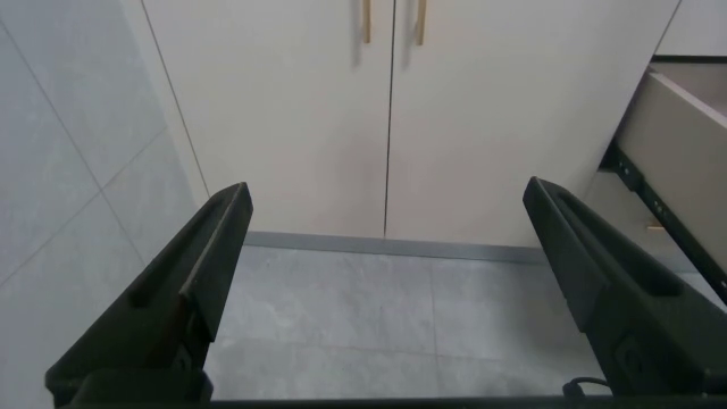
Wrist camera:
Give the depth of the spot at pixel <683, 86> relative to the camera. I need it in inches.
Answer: 22.9 inches.
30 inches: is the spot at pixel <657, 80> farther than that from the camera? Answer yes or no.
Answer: No.
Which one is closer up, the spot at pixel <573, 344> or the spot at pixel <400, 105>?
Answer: The spot at pixel <400, 105>.
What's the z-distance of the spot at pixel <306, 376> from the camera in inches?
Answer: 28.8 inches.
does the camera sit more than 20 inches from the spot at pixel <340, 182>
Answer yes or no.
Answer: Yes.
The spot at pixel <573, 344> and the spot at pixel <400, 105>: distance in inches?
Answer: 24.5 inches.
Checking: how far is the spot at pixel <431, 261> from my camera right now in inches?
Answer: 37.0 inches.
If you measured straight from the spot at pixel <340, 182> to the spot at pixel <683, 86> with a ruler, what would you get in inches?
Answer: 23.8 inches.
